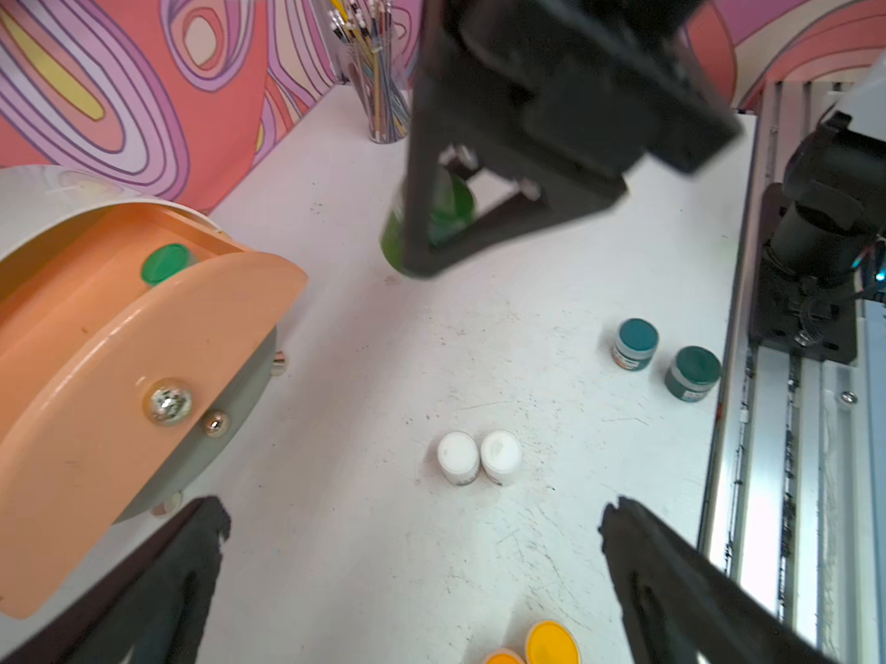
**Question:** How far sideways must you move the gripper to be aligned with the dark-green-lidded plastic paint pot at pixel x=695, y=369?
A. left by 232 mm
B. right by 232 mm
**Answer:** B.

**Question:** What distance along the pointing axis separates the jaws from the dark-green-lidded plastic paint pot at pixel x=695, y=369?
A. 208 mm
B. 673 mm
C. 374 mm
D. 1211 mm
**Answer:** A.

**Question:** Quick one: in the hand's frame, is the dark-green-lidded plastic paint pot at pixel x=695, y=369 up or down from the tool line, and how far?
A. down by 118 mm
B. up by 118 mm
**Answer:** A.

